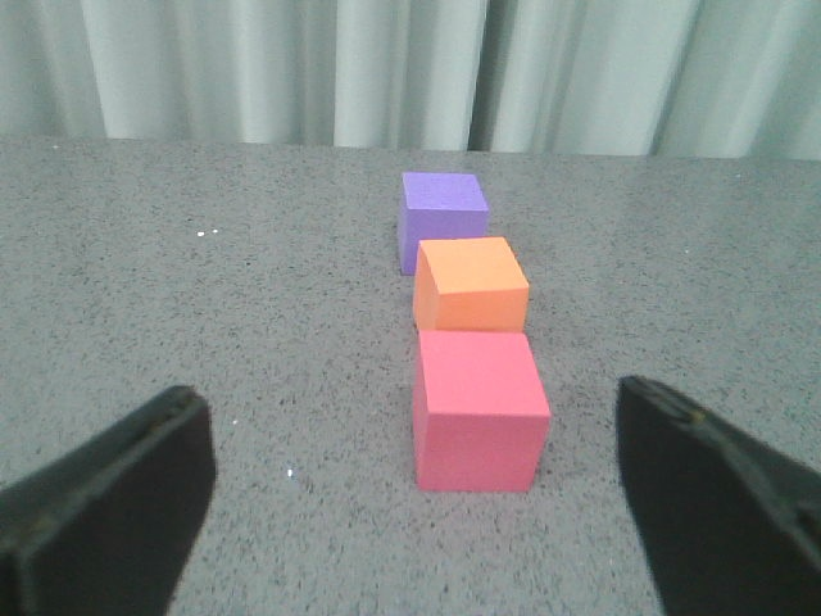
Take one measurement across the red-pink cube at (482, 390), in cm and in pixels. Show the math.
Actual span ≈ 8.1 cm
Opposite edges: (479, 491), (484, 333)
Apparent span = sqrt((484 - 479)^2 + (491 - 333)^2) = 158 px
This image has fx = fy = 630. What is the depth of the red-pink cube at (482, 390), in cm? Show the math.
Depth = focal length * actual span / apparent span = 630 * 8.1 / 158 = 32.3 cm
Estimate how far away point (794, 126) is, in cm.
74.3
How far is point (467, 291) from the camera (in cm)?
37.0
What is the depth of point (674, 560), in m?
0.090
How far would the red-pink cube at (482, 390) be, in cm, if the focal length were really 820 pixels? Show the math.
Depth = focal length * actual span / apparent span = 820 * 8.1 / 158 = 42.0 cm
